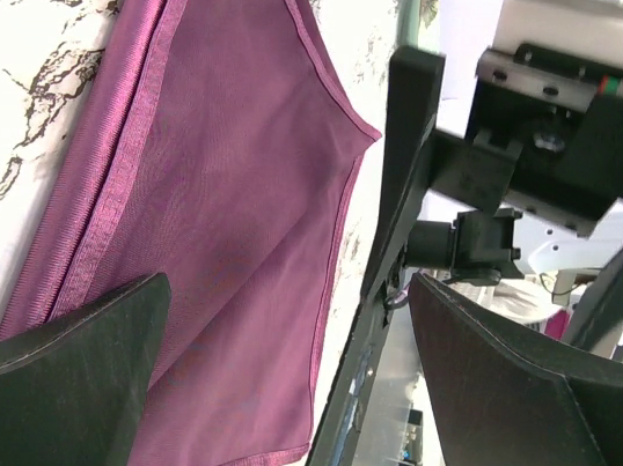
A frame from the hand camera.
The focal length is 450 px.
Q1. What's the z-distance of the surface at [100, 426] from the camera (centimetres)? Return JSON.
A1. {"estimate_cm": 10}

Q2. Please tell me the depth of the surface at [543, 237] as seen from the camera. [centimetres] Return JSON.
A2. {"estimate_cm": 48}

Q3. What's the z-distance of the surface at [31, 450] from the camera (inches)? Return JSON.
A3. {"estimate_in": 3}

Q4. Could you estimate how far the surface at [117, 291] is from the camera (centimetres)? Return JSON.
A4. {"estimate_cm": 12}

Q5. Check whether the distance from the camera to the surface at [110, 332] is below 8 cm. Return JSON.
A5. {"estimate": false}

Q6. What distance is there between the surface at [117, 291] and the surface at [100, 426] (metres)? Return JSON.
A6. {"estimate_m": 0.03}

